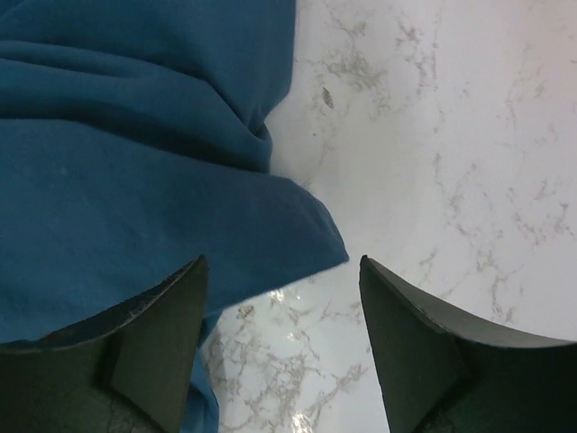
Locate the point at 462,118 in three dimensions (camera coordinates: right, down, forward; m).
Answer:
(0.126, -0.071, 0.252)

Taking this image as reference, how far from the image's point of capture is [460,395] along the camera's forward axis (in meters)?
0.063

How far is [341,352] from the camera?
25.6cm

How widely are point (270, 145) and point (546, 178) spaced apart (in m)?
0.224

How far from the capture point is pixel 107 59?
171 mm

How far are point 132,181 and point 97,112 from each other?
0.126 feet

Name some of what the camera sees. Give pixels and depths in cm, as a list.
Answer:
- teal cloth (135, 179): 16.7 cm

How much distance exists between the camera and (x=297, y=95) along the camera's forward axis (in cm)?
22.4

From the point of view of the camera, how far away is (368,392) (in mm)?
265

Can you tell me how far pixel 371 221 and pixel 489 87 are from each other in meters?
0.131

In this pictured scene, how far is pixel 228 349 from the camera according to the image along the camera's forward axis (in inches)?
9.33

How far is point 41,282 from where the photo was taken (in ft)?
0.531

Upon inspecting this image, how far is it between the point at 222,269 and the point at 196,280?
5.4 cm

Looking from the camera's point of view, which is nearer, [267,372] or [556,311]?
[267,372]

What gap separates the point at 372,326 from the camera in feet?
0.412

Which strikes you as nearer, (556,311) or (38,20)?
(38,20)

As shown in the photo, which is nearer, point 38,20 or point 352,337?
point 38,20

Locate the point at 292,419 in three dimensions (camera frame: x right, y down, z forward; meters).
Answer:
(0.004, 0.147, 0.254)
